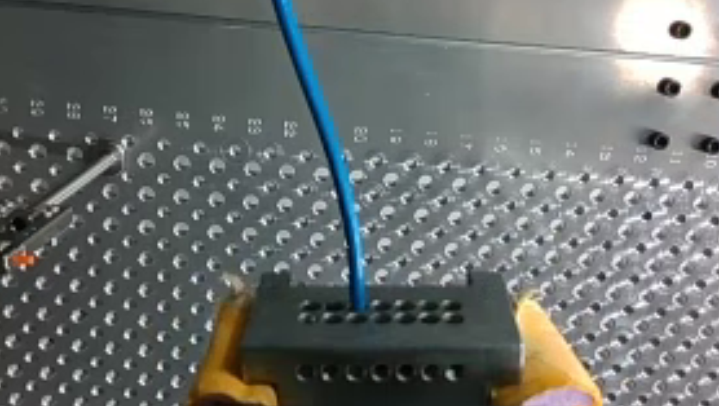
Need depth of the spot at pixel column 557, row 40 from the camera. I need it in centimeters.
42.4 cm
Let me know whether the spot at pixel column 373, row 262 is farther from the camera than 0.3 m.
yep
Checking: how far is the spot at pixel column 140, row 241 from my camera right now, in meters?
0.459 m
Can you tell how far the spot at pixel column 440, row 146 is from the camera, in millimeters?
442 mm
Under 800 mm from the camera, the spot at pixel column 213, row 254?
yep
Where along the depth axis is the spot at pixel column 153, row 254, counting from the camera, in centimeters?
46.1 cm
